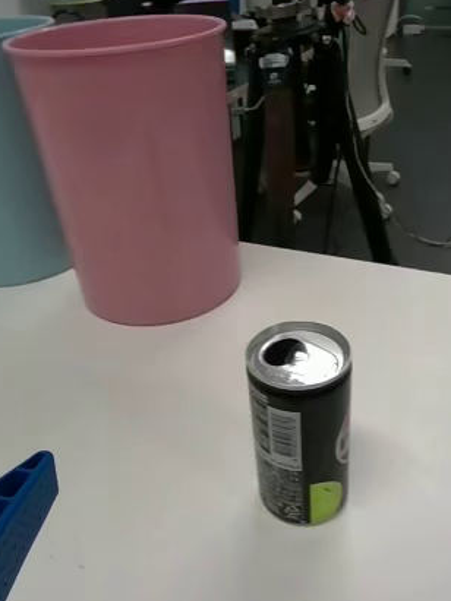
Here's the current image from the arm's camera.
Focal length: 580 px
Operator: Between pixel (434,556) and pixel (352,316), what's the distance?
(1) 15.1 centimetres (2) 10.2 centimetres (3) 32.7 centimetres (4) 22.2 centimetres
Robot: (4)
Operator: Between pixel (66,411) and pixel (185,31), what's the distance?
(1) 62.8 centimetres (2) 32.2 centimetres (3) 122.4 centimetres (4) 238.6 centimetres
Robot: (2)
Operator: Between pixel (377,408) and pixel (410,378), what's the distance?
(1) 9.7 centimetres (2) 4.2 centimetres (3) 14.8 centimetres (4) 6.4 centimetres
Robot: (2)
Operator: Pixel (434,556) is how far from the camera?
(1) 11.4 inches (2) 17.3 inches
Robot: (1)
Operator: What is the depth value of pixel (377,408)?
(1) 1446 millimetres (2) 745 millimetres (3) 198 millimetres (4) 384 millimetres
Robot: (4)
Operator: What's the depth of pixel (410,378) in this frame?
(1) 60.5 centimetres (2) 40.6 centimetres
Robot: (2)
